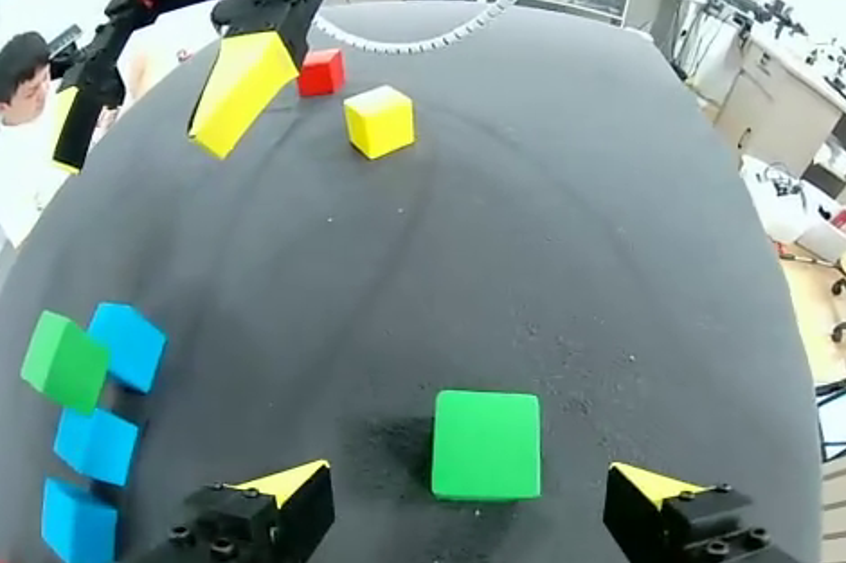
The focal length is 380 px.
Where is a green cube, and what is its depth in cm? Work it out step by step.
Location: (485, 445)
Opposite edges: (432, 446), (540, 446)
Apparent size = 540 − 432 = 108 px
Actual size ≈ 3.1 cm
Distance = focal length × actual size ÷ apparent size = 380 × 3.1 ÷ 108 = 10.9 cm
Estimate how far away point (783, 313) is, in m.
0.170
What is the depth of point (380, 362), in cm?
14.6
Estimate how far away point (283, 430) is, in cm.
13.1
